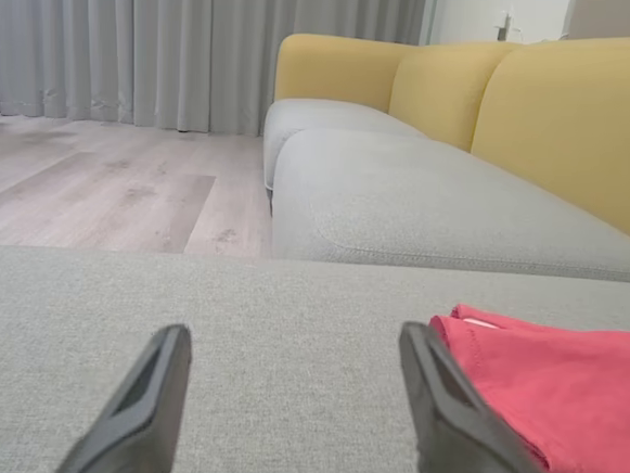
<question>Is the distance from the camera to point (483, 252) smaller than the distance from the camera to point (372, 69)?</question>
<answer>yes</answer>
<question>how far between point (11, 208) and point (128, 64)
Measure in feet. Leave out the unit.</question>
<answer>6.7</answer>
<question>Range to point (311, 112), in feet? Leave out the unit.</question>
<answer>7.1</answer>
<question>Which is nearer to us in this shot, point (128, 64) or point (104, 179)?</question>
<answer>point (104, 179)</answer>
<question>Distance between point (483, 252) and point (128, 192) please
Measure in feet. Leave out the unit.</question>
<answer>5.3</answer>
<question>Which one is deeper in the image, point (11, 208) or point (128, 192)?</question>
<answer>point (128, 192)</answer>
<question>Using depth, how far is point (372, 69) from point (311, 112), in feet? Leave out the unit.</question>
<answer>2.5</answer>
